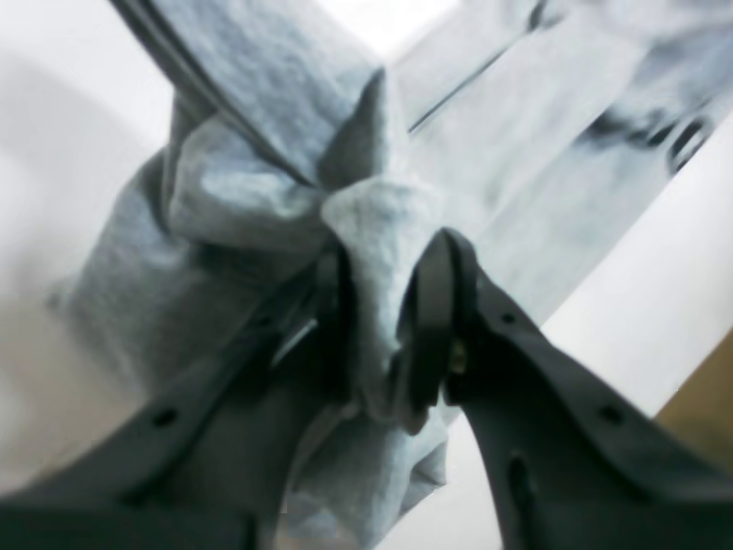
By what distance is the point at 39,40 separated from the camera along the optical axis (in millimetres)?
175

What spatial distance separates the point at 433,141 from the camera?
207 mm

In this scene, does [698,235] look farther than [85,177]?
Yes

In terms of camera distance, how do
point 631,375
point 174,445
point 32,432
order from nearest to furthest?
1. point 174,445
2. point 32,432
3. point 631,375

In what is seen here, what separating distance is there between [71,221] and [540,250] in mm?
220

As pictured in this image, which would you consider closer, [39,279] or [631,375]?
[39,279]

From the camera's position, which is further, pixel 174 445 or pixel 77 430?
pixel 77 430

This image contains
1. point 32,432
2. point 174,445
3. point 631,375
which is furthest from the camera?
point 631,375

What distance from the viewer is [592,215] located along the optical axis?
23.1cm

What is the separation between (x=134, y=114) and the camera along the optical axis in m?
0.179

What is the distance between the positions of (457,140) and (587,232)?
94 millimetres

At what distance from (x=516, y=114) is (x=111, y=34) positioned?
0.191 metres

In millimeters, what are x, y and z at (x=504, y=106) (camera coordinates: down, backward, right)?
(-89, -215, 73)

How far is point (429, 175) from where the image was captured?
20.6cm

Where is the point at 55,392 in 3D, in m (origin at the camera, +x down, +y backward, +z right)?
(0.046, -0.169, -0.122)

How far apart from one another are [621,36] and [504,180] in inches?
4.59

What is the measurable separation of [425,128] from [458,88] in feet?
0.094

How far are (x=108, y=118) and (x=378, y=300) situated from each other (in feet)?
0.509

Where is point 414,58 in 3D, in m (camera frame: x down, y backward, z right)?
(-0.107, -0.205, 0.024)

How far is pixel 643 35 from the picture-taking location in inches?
9.21

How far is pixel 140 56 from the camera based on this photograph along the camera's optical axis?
0.181 m

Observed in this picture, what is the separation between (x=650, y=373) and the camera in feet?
0.790

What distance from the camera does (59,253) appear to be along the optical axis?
0.565ft
